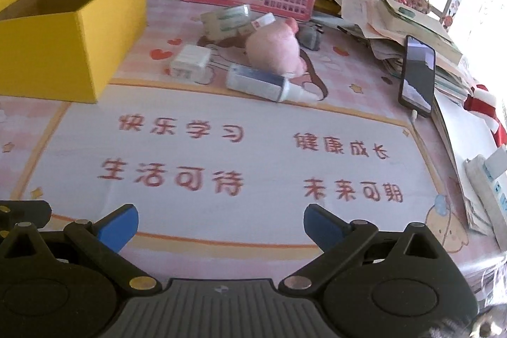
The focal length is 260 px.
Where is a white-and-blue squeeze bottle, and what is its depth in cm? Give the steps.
Pixel: (260, 84)
Opposite edges: (268, 100), (275, 74)
Size in pixels = √((275 - 268)² + (100 - 74)²) = 27 px
Actual size ≈ 3.4 cm
Distance from the camera = focal length · actual size / size in pixels = 260 · 3.4 / 27 = 32.7 cm
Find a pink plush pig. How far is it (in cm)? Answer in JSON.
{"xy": [274, 50], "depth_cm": 31.6}
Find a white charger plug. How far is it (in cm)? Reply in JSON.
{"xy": [190, 62], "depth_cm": 32.4}
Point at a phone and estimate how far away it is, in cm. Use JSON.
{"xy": [419, 75], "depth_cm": 37.1}
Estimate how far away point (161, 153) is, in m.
0.257
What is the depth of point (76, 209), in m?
0.203
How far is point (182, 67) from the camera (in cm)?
32.9
